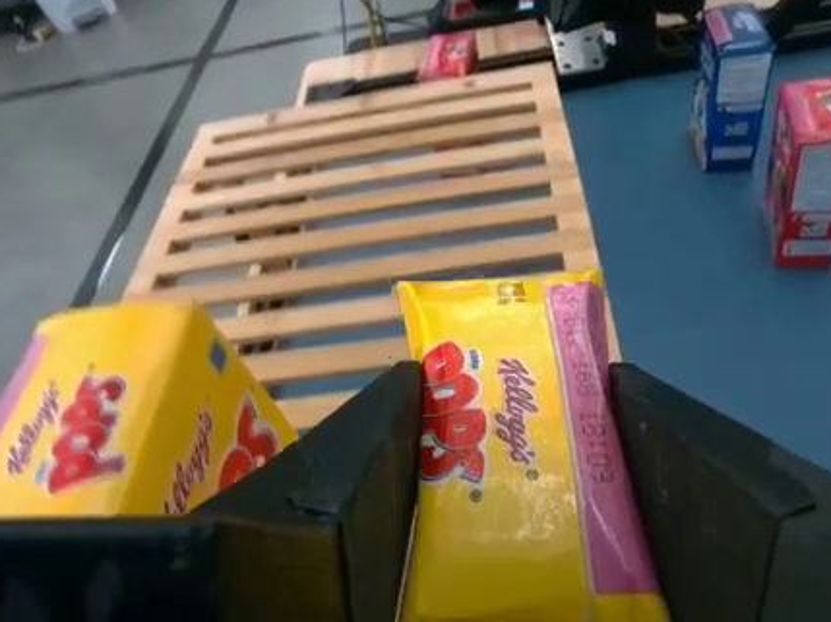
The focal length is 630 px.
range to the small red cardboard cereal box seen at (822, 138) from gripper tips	37.0cm.
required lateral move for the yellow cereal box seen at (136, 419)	Left.
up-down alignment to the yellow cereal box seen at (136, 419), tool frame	Down: 1.3cm.
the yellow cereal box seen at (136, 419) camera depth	12.4cm.
